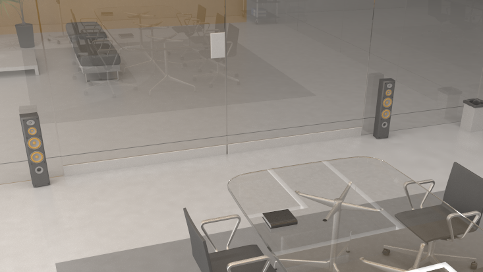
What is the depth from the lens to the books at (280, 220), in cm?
374.6
